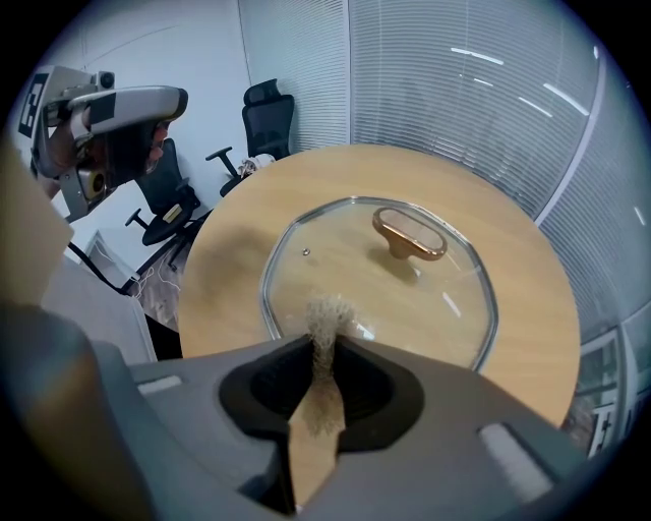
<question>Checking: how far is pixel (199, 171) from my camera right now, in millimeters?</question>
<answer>1221 mm</answer>
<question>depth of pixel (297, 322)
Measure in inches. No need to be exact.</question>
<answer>6 in</answer>
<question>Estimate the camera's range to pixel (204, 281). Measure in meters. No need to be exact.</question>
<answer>0.18 m</answer>
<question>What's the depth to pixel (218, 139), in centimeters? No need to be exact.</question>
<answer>115 cm</answer>
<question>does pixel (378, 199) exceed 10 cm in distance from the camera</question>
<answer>yep</answer>
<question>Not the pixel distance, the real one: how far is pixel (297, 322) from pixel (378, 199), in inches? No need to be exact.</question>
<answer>10 in</answer>
